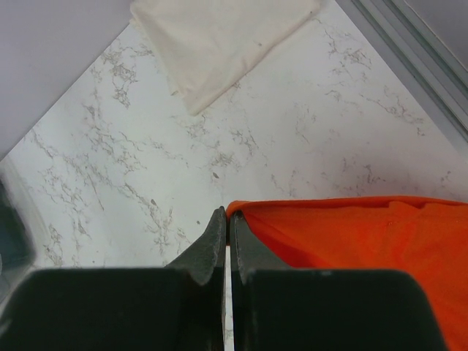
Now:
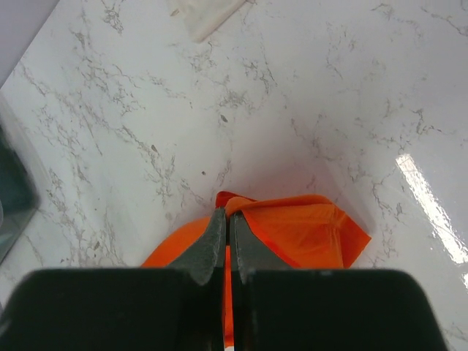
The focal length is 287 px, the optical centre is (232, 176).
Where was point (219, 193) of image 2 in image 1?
hidden
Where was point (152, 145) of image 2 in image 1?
[152, 200]
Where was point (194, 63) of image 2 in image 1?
[190, 131]
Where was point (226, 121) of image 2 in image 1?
[217, 177]
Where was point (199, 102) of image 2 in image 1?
[194, 162]
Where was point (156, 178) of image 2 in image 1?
[155, 228]
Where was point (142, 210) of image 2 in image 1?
[140, 260]
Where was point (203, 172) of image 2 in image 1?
[198, 222]
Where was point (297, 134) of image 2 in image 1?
[277, 186]
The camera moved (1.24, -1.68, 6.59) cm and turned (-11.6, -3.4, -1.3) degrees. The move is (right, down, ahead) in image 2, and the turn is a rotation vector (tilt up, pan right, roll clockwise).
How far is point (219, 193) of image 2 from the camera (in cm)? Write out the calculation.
In image 1: hidden, so can't triangulate
Depth ~ 38.6 cm
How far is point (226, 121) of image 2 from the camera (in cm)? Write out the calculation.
In image 1: (217, 177)
Lens distortion: small
With the camera's turn undone = (217, 177) rotated by (11.6, 3.4, 1.3) degrees = (235, 118)
Shift in x = 235 - 226 = 9 px, too small to triangulate
Depth ~ 37.3 cm
